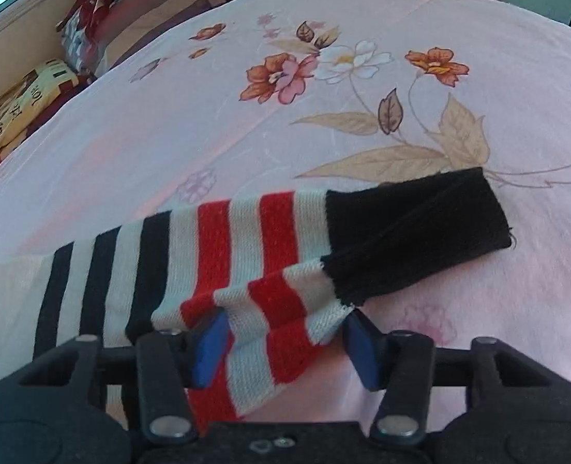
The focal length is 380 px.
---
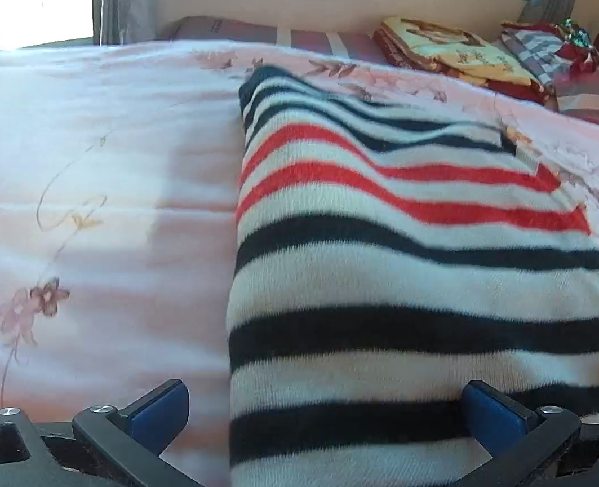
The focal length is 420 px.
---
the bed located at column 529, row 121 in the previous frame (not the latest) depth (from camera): 170 mm
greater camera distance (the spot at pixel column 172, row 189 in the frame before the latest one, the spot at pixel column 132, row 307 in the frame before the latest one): the spot at pixel column 172, row 189 in the frame before the latest one
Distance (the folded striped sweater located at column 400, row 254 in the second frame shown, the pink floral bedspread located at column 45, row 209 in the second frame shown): 195 mm
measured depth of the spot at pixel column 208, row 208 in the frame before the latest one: 183 mm
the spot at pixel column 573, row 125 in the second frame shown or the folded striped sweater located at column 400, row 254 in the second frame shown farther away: the spot at pixel column 573, row 125 in the second frame shown
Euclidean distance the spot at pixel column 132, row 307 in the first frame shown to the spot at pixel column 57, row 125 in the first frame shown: 284 mm
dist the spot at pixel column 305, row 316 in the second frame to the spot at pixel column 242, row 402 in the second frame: 39 mm
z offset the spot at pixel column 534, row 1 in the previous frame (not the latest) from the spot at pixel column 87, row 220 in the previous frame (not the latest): 314 mm
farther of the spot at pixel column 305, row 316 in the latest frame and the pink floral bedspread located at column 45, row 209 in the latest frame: the pink floral bedspread located at column 45, row 209 in the latest frame
